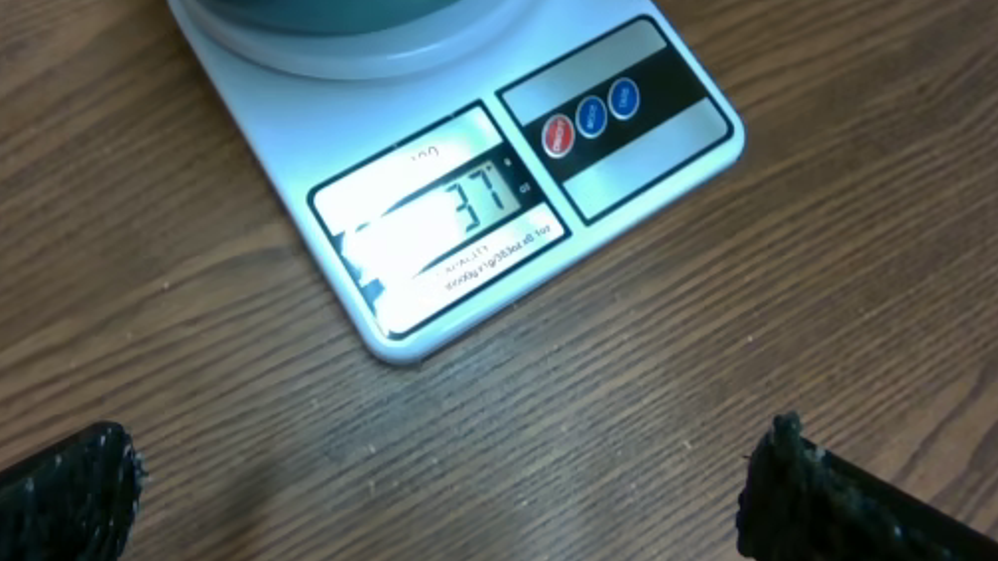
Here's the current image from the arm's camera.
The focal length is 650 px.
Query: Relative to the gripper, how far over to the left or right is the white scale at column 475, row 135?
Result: right by 8mm
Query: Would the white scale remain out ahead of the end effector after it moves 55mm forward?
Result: yes
